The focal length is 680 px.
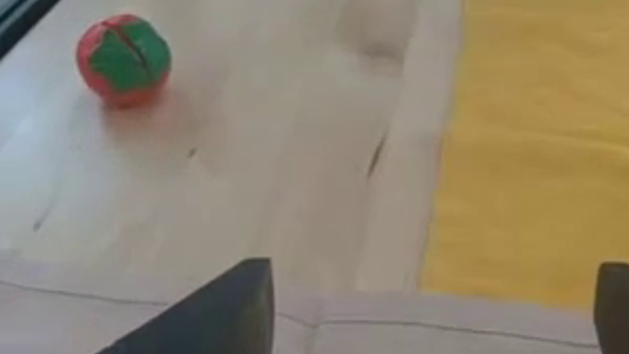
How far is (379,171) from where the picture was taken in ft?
1.024

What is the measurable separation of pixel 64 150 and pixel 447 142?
0.184 m

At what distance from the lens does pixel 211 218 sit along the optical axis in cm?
29.9

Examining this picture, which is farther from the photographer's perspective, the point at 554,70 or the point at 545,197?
the point at 554,70

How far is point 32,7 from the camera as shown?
1.446 feet

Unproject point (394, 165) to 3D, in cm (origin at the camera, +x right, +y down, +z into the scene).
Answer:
(3.7, -0.5, 31.5)

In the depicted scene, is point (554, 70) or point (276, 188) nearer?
point (276, 188)

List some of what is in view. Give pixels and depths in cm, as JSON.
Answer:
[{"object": "tomato", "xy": [120, 57], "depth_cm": 33.9}]

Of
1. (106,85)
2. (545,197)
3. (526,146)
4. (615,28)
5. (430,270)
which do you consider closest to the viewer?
(430,270)

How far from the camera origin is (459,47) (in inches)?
15.06

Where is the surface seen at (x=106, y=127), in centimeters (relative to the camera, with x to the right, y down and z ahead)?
(-10.3, -2.5, 35.3)

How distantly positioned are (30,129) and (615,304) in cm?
32.1

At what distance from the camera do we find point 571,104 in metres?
0.337

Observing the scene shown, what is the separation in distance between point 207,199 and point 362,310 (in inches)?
3.67

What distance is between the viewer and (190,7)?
1.436 feet

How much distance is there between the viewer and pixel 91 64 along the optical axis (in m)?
0.340

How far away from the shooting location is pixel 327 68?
0.378 m

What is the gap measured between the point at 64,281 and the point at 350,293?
11.4 centimetres
